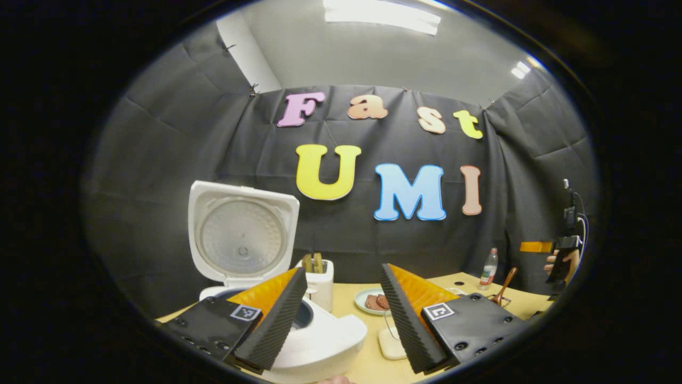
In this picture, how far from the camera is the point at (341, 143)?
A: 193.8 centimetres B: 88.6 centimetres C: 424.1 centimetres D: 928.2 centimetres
B
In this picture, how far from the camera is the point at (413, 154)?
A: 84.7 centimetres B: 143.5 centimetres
A
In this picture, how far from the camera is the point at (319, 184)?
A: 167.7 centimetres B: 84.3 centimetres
B
